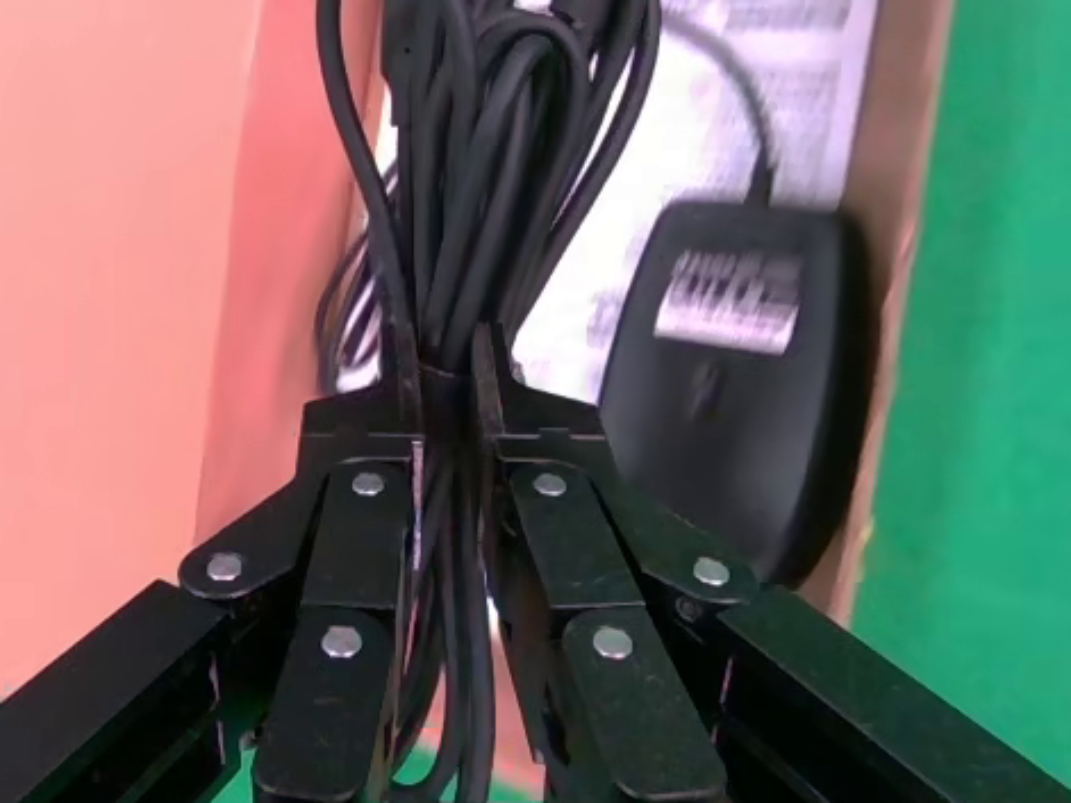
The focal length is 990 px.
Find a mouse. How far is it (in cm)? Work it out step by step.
Position in the image: (737, 360)
Opposite edges: (610, 356), (866, 410)
Size in pixels = sqrt((866 - 610)^2 + (410 - 356)^2) = 262 px
True size: about 5.8 cm
Distance from the camera = focal length * true size / size in pixels = 990 * 5.8 / 262 = 21.9 cm
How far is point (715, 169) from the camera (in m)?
0.249
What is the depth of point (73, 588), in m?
0.323
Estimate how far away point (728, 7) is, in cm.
24.7
